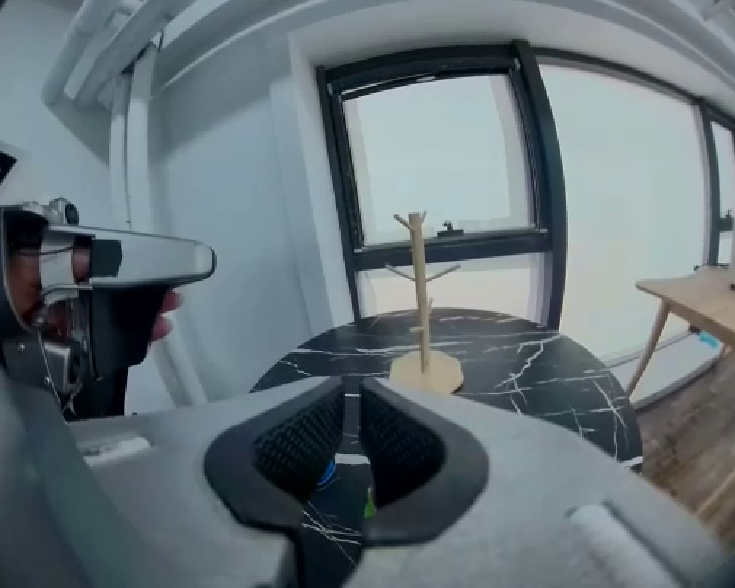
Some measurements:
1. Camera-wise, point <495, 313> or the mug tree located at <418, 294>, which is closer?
the mug tree located at <418, 294>
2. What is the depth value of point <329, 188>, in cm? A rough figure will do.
approx. 81 cm
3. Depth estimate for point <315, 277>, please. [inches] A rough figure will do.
approx. 28 in
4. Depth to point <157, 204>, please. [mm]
approx. 747 mm
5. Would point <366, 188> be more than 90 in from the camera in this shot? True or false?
false
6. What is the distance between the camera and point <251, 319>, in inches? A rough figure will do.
approx. 33 in
